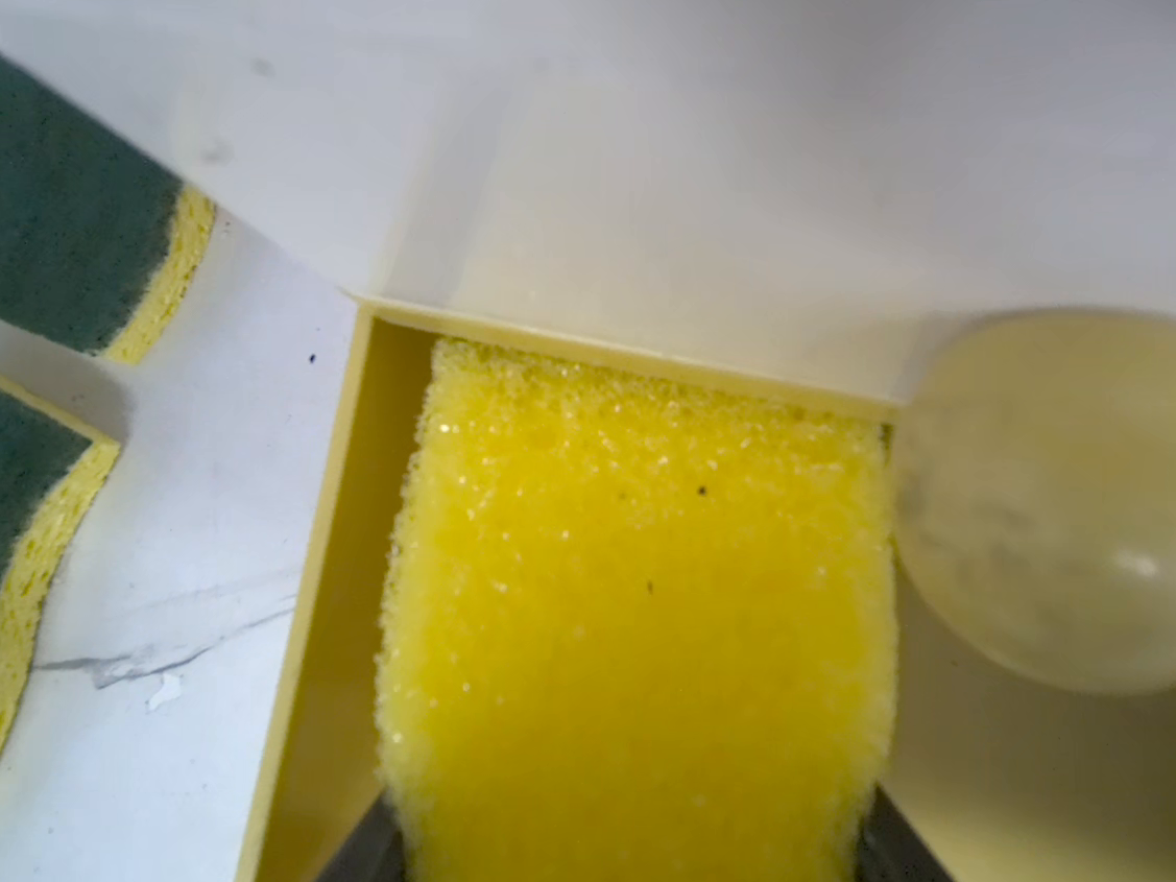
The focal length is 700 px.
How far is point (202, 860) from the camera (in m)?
0.17
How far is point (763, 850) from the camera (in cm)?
7.6
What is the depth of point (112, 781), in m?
0.18
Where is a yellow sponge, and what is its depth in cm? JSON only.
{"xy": [638, 666], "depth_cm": 8.4}
